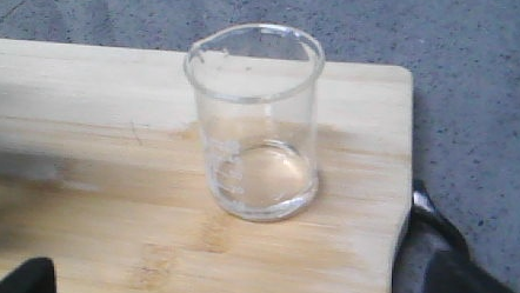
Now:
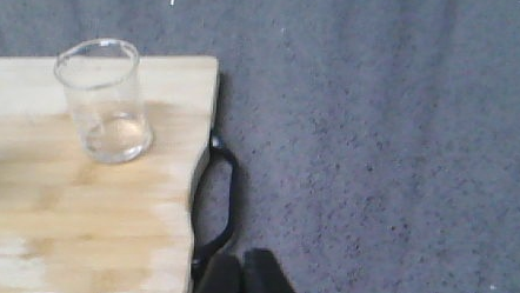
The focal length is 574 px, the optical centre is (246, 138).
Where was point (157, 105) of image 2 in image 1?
[322, 132]
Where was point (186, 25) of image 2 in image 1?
[350, 22]
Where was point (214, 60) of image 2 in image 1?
[406, 72]
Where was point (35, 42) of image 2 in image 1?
[151, 32]
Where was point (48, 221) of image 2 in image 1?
out of view
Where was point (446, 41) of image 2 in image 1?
out of view
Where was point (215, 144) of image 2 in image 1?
[421, 206]
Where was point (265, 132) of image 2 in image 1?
[494, 191]
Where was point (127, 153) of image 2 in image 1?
[281, 206]
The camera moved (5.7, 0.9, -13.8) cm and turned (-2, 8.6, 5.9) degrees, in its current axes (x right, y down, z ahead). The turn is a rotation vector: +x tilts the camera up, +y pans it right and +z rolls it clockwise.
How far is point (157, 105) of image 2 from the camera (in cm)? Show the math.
Same point in image 1: (322, 132)
Lens distortion: small
With the camera's turn undone = (322, 132) rotated by (2, -8.6, -5.9) degrees = (234, 109)
Disparity in x = 234 - 157 = 77 px
Pixels from centre = 234 - 246 = -12 px
Depth = (focal length * move right - pixels from centre * move ahead) / disparity = (574 * 5.7 - (-12) * (-13.8)) / 77 = (3271.8 - 165.6) / 77 = 3106.2 / 77 = 40.3 cm
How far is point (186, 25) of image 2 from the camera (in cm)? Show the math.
Same point in image 1: (350, 22)
Lens distortion: small
With the camera's turn undone = (350, 22) rotated by (2, -8.6, -5.9) degrees = (250, -3)
Disparity in x = 250 - 186 = 64 px
Pixels from centre = 250 - 246 = 4 px
Depth = (focal length * move right - pixels from centre * move ahead) / disparity = (574 * 5.7 - 4 * (-13.8)) / 64 = (3271.8 - (-55.2)) / 64 = 3327 / 64 = 52.0 cm
